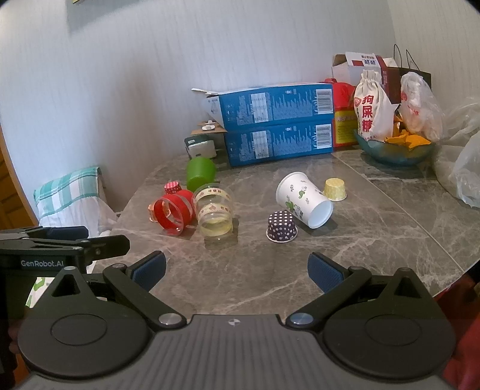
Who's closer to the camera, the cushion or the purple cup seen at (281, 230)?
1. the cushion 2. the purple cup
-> 2
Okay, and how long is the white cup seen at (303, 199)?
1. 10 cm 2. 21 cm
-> 1
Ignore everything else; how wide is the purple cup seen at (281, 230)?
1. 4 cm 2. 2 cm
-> 1
